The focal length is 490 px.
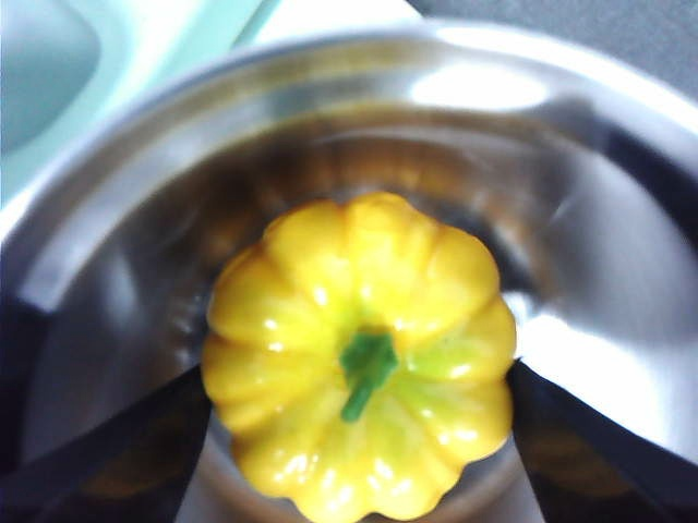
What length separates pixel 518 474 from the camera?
166 millimetres

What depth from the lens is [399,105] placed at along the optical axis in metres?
0.112

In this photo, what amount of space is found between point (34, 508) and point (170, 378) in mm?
76

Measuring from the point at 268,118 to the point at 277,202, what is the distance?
0.027 m

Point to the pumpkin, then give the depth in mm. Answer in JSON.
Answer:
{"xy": [360, 354], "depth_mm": 99}

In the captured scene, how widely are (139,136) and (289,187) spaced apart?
0.131 feet

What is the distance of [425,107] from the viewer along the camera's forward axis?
0.113 meters

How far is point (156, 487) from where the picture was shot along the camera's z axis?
0.094 meters

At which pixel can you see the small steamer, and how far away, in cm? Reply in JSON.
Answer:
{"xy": [568, 143], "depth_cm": 12.0}

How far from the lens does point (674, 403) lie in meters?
0.136

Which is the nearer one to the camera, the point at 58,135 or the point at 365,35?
the point at 365,35

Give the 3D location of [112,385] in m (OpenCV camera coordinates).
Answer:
(-0.063, 0.032, 0.127)

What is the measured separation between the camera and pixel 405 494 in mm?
98

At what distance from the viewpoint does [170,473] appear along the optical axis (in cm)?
9.9

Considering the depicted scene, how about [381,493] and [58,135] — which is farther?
[58,135]

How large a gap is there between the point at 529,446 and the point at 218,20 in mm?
138

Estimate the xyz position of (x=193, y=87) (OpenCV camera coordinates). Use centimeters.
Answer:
(-3.2, -3.3, 9.5)

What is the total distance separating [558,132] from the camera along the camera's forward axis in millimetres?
118

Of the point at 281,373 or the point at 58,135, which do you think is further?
the point at 58,135
